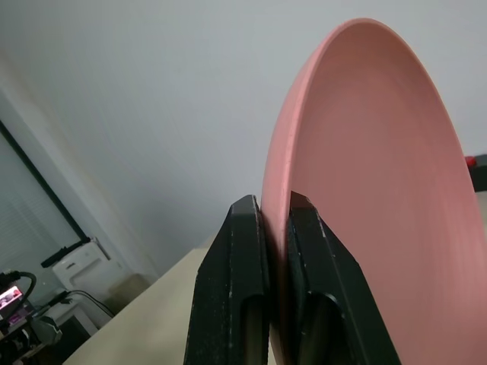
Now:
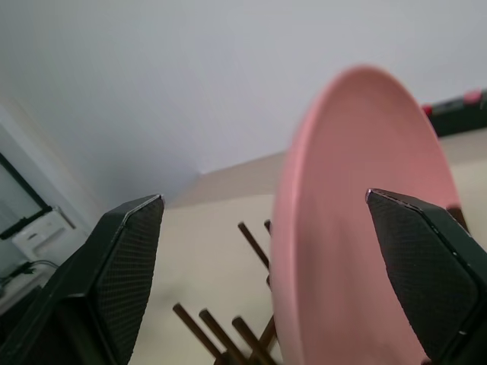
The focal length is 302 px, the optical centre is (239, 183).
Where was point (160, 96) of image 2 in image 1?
[198, 138]
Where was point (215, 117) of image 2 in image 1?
[250, 158]
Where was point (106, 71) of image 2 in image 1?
[149, 114]
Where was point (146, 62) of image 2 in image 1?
[186, 108]
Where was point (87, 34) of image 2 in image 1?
[134, 83]
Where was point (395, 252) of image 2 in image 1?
on the gripper
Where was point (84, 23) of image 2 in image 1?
[132, 74]
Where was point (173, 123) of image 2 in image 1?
[209, 163]
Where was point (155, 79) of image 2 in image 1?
[194, 123]
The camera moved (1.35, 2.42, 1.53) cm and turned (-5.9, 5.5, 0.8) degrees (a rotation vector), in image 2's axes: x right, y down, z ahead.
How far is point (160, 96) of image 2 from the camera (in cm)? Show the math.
In image 1: (198, 138)
Lens distortion: small
With the camera's turn undone = (198, 138) rotated by (5.9, -5.5, -0.8) degrees = (166, 105)
Shift in y = 105 - 96 = 9 px, too small to triangulate
Depth by eye: about 88.0 cm
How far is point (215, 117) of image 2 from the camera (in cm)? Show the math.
In image 1: (250, 158)
Lens distortion: small
With the camera's turn undone = (250, 158) rotated by (5.9, -5.5, -0.8) degrees = (220, 126)
Shift in y = 126 - 117 = 9 px, too small to triangulate
Depth by eye: about 82.7 cm
